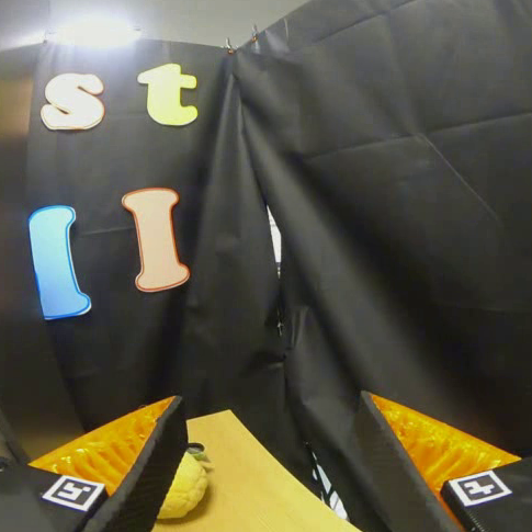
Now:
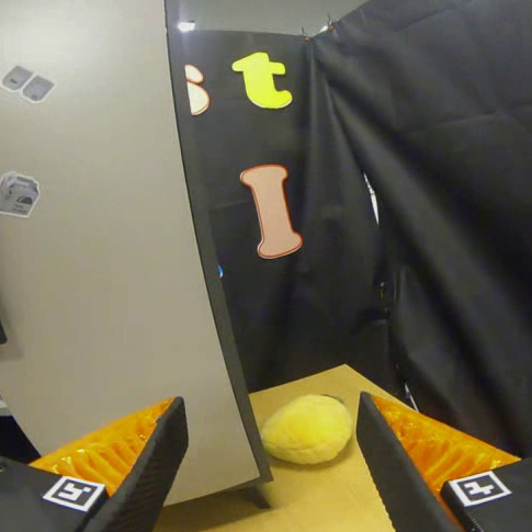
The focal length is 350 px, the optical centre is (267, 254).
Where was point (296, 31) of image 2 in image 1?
[221, 42]
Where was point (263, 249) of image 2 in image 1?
[142, 281]
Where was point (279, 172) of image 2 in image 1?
[168, 197]
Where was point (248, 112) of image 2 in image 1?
[145, 128]
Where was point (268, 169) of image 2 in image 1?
[155, 193]
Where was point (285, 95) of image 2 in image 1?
[190, 112]
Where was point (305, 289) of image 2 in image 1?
[195, 325]
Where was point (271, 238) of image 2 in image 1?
[152, 269]
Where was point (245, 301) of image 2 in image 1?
[118, 336]
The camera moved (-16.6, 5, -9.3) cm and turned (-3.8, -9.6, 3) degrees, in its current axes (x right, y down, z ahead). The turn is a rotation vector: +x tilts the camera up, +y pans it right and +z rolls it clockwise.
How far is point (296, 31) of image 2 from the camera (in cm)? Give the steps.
In image 1: (221, 42)
Lens distortion: too large to triangulate
Depth by eye ≈ 119.9 cm
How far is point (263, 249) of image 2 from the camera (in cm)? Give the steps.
In image 1: (142, 281)
Lens distortion: too large to triangulate
Depth by eye ≈ 102.9 cm
